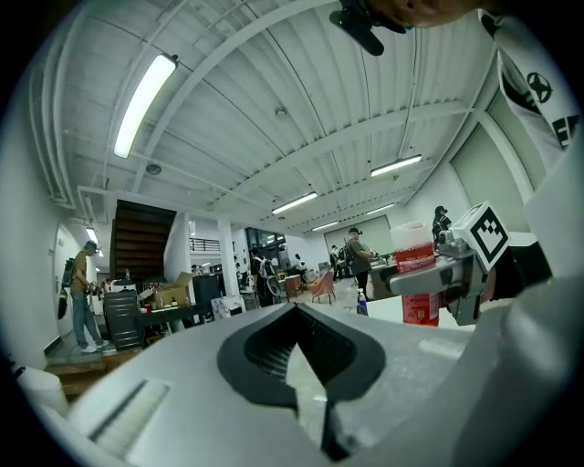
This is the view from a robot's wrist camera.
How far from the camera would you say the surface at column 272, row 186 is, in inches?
About 112.3 in.

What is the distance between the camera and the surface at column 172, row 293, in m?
About 1.673 m.

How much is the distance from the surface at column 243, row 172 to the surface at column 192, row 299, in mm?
About 2494 mm.

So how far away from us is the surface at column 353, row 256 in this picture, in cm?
About 253.0 cm.

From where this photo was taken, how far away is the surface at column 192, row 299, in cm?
About 209.6 cm.

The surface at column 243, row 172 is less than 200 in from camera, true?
Yes.

